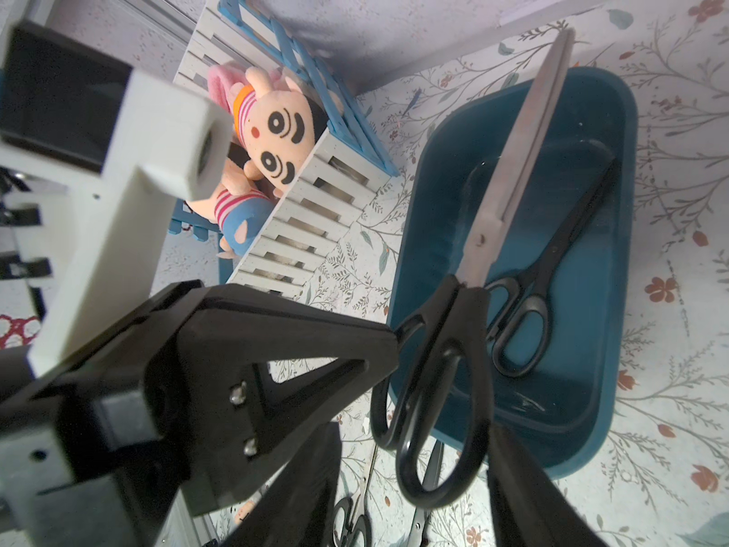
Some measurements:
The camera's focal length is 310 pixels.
gripper advance to level with the scissors at (537, 276) = 15.9 centimeters
lateral correction for the scissors at (537, 276) = Right by 10.2 centimeters
